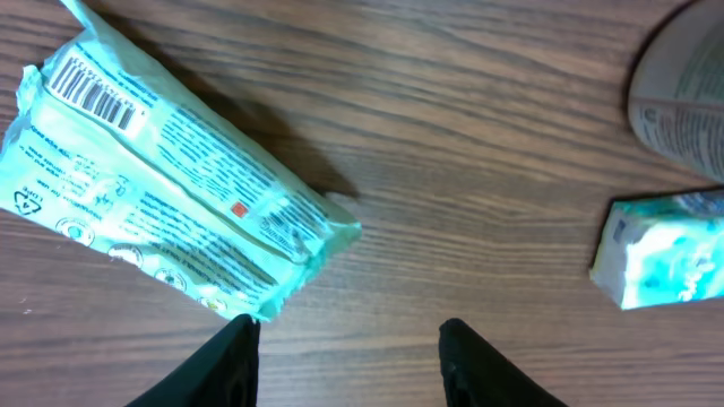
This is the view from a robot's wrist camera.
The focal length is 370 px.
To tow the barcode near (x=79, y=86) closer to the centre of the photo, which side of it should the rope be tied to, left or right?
right
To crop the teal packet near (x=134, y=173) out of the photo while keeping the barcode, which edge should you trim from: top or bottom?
bottom
